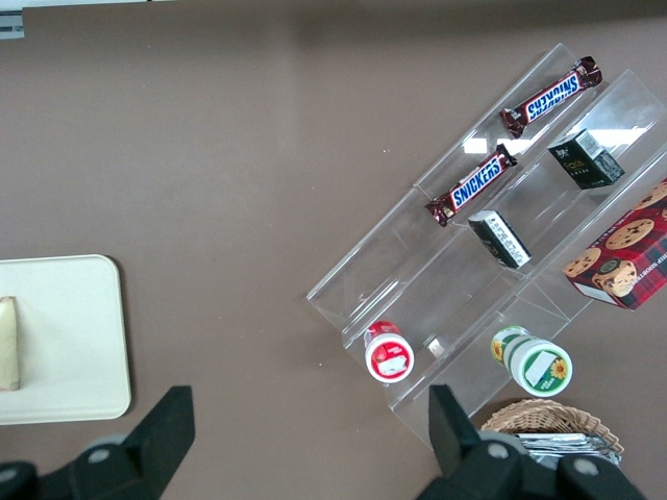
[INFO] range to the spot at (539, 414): 62.8 cm
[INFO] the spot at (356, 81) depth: 60.5 cm
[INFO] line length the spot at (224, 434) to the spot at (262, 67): 55.6 cm
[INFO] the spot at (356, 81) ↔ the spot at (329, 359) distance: 41.8 cm
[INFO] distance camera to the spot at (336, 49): 60.0 cm
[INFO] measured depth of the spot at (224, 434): 64.0 cm
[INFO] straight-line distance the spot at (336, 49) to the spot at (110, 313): 51.0 cm
